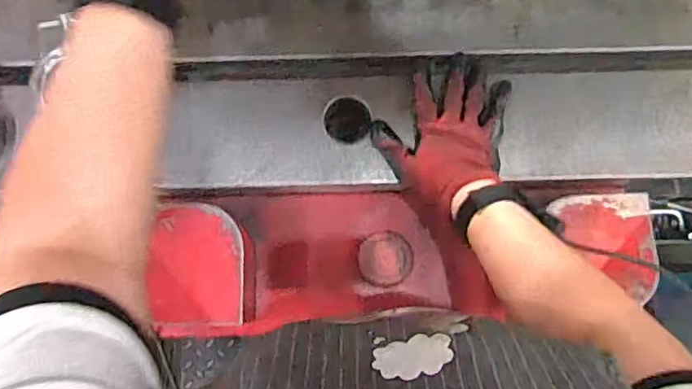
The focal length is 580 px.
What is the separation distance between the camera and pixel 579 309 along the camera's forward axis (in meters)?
0.408

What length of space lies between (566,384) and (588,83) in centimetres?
42.6

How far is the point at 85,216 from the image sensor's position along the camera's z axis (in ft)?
1.067

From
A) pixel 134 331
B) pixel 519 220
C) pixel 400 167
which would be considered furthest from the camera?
pixel 400 167

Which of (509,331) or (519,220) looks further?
(519,220)

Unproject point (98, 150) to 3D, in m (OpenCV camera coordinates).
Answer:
(-0.141, -0.025, 0.333)

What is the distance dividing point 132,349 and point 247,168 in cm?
34.9

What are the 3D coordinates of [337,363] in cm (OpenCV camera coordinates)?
(-0.5, 9.1, 31.3)

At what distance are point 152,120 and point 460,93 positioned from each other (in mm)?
350

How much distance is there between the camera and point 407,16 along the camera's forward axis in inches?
25.58

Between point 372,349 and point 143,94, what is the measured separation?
0.660ft

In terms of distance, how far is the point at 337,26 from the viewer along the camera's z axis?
0.652 meters

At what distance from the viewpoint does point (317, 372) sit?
305mm

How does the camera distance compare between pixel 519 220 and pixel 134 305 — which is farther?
pixel 519 220

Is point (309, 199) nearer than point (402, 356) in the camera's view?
No

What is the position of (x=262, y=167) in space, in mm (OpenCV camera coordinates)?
(-91, -30, 635)

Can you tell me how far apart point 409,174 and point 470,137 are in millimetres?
73

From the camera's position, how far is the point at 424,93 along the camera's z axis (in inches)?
24.00

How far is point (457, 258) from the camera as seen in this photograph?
62.8 centimetres

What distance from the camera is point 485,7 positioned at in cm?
64.1

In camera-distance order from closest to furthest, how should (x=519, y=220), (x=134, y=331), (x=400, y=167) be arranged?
1. (x=134, y=331)
2. (x=519, y=220)
3. (x=400, y=167)

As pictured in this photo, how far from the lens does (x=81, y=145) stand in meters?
0.329
